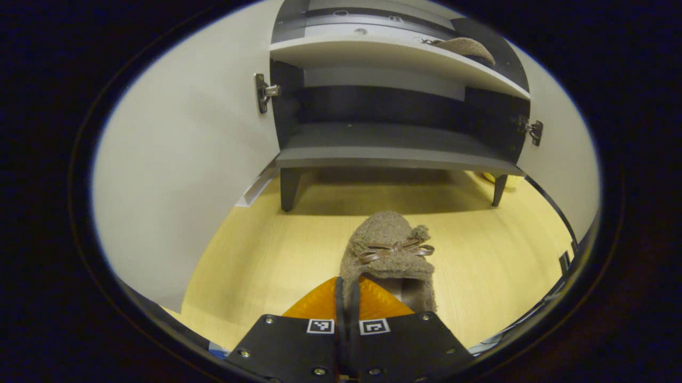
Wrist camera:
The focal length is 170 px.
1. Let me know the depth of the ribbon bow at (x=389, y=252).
The camera is 13.3cm from the ribbon bow at (x=389, y=252).
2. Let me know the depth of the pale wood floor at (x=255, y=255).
The camera is 21.0cm from the pale wood floor at (x=255, y=255).
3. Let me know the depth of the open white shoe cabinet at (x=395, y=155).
The camera is 22.1cm from the open white shoe cabinet at (x=395, y=155).
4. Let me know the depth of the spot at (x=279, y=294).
The camera is 16.7cm from the spot at (x=279, y=294).
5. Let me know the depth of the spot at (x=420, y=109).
The camera is 38.7cm from the spot at (x=420, y=109).
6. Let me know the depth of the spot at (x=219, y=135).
The camera is 10.8cm from the spot at (x=219, y=135).
